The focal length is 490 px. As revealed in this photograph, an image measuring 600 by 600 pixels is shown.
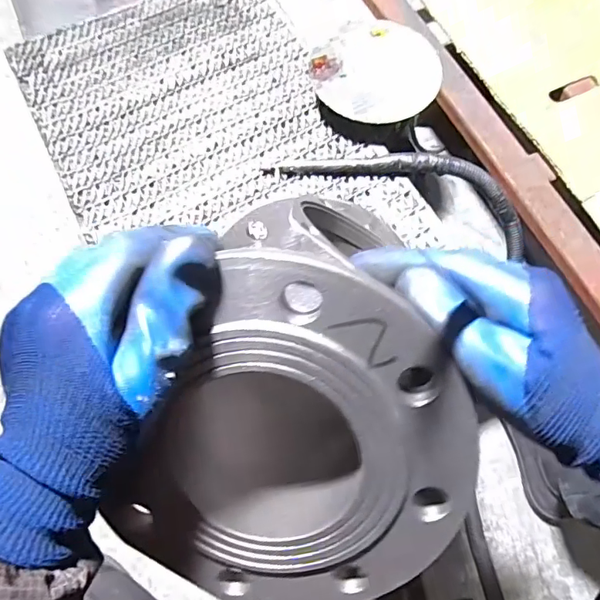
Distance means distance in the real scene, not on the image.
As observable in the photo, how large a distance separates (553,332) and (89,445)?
207 millimetres

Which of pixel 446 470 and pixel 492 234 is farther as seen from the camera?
pixel 492 234

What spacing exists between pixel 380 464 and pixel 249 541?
8.9cm

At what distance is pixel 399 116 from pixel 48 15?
0.801m

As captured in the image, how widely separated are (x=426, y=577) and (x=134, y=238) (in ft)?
2.002

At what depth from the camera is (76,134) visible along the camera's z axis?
0.647 meters

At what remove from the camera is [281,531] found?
27.4 cm

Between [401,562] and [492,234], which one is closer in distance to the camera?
[401,562]

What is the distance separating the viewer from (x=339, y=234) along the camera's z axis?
376 mm

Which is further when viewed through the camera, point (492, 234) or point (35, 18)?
point (35, 18)

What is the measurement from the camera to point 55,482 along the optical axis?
0.658 feet

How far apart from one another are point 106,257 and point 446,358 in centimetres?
16.2

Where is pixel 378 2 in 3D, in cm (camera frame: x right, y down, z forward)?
(12.8, -48.6, 79.5)

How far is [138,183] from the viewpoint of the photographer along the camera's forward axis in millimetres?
624

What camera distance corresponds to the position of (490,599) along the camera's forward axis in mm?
622

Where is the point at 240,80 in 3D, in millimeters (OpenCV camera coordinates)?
(-83, -305, 676)

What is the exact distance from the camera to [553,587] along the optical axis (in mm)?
631

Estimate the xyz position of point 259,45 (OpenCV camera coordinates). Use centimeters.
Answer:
(-5.8, -36.3, 69.3)

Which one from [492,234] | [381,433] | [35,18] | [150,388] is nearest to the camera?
[150,388]

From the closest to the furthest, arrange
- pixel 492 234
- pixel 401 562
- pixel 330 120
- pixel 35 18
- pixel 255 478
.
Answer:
pixel 401 562
pixel 255 478
pixel 330 120
pixel 492 234
pixel 35 18

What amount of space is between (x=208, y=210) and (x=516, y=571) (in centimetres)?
61.6

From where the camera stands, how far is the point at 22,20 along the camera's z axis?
0.968 meters

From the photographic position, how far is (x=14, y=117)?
2.938 ft
